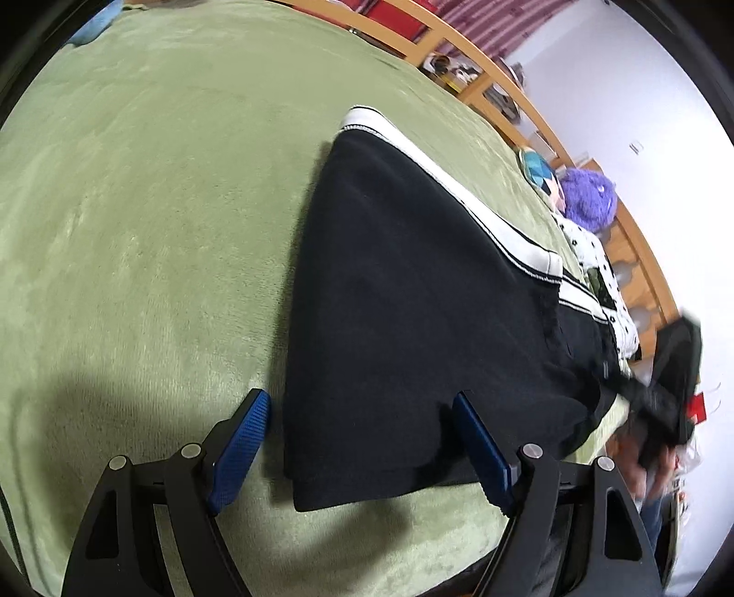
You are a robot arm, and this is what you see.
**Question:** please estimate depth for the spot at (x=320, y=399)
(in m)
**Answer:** 0.102 meters.

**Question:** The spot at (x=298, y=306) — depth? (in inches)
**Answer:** Somewhere near 4.7 inches.

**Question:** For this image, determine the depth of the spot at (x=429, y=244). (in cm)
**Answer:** The depth is 16.8 centimeters.

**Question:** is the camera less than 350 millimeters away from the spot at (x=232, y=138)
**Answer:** Yep

